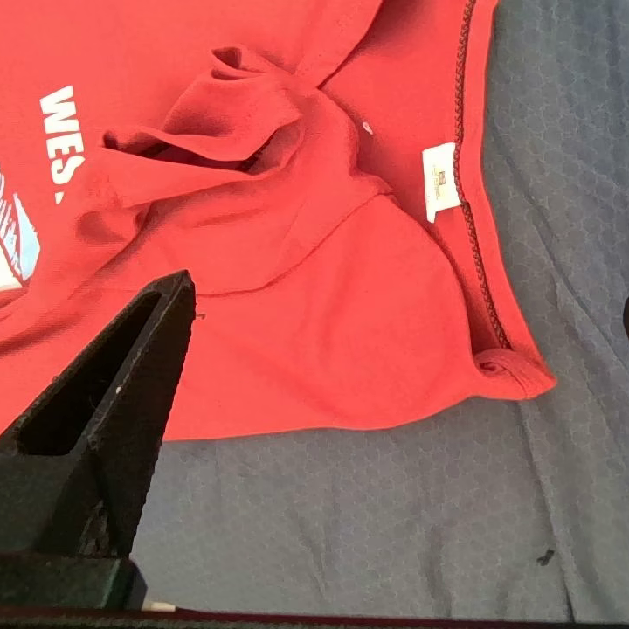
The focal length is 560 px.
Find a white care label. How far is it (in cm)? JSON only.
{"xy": [440, 190], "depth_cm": 22.8}
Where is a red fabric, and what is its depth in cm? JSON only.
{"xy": [234, 184], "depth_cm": 26.1}
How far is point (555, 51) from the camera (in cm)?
21.7
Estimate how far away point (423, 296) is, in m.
0.234
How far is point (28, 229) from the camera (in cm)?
30.8
